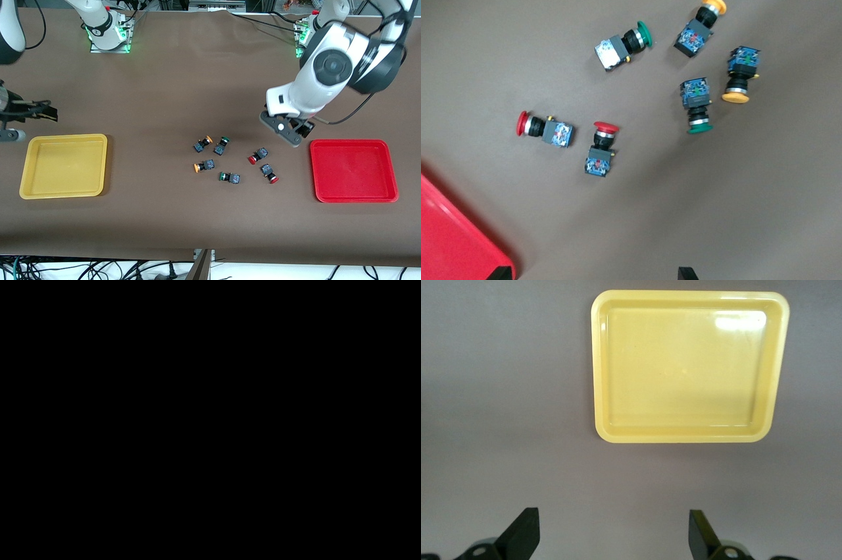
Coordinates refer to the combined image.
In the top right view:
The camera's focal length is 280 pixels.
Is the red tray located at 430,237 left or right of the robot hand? Relative to my fingers, the red tray located at 430,237 is on my left.
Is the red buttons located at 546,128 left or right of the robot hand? Relative to my fingers, the red buttons located at 546,128 is on my left.
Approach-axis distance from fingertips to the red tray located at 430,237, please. The axial distance from the jaws to the red tray located at 430,237 is 27.4 centimetres.
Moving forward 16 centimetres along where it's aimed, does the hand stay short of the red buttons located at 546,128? yes
